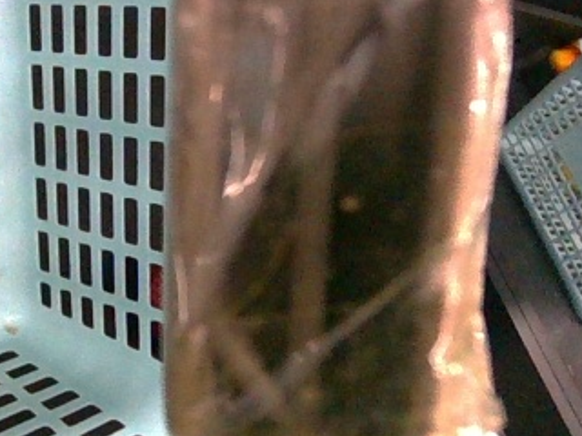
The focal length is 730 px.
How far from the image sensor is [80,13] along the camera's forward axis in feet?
1.080

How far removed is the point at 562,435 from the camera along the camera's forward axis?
78.6 centimetres

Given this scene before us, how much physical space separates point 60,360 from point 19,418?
4.0 cm

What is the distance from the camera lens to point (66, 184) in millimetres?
314

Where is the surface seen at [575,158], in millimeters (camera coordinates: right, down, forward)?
(407, -86, 1096)

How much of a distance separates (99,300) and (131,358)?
0.099 ft

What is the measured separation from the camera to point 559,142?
111.5 cm

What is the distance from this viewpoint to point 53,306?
332 millimetres

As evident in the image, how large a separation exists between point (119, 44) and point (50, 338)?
0.144 meters

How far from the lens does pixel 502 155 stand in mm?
1188

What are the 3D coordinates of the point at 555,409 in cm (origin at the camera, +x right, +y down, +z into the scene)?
(27.3, 20.0, 79.3)

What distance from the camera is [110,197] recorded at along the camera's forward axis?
0.301 m

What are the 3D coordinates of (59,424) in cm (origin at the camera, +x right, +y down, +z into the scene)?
(-9.5, 8.5, 29.0)

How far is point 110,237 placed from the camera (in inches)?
11.99

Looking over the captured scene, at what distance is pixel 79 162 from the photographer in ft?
1.009

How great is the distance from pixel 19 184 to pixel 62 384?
0.093 m
